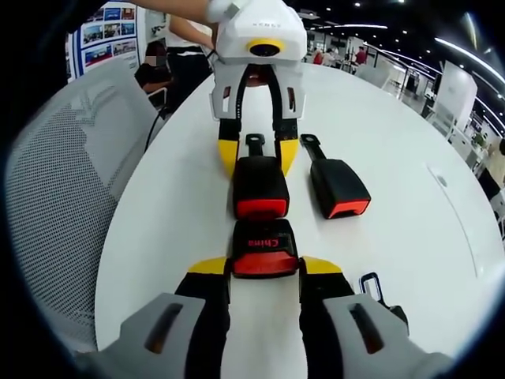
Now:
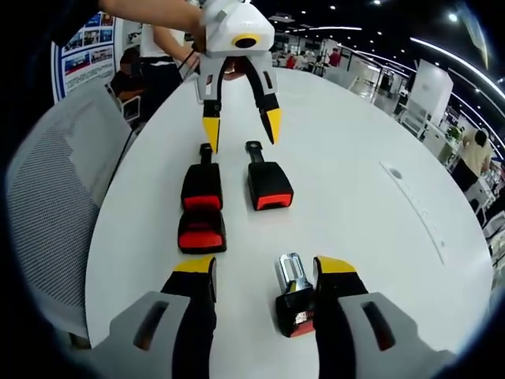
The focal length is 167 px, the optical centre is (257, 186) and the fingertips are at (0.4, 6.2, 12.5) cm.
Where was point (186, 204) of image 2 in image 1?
[241, 208]
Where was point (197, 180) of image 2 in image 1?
[253, 178]
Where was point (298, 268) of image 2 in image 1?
[376, 289]
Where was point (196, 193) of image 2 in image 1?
[256, 196]
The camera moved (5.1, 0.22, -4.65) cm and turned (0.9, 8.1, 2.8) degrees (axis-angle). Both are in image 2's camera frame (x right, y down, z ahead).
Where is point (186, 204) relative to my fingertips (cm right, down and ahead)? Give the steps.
Same point in image 1: (241, 208)
Lens distortion: too large to triangulate
Estimated depth ≈ 18.6 cm
Right of the camera ≈ -8.5 cm
Down from the camera ≈ 2.1 cm
From the fingertips = (right, down, depth) - fingertips = (-8.5, 2.1, 18.6) - (0.4, 6.2, 12.5) = (-8.9, -4.1, 6.1) cm
If I closed now, would that point be between the fingertips? no
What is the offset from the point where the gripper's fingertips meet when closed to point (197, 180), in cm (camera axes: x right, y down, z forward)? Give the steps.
Same point in image 1: (253, 178)
Lens distortion: too large to triangulate
Estimated depth ≈ 20.2 cm
Right of the camera ≈ -7.6 cm
Down from the camera ≈ -0.8 cm
From the fingertips = (right, down, depth) - fingertips = (-7.6, -0.8, 20.2) - (0.4, 6.2, 12.5) = (-8.0, -7.0, 7.7) cm
If I closed now, would that point be between the fingertips? no
